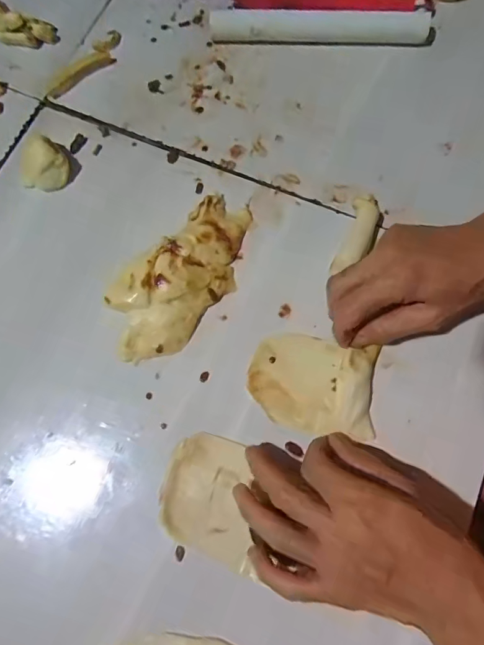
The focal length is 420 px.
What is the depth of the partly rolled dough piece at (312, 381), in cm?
33.3
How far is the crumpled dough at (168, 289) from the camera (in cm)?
35.4
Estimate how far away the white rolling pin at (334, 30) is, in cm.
41.9
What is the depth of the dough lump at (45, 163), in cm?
38.6
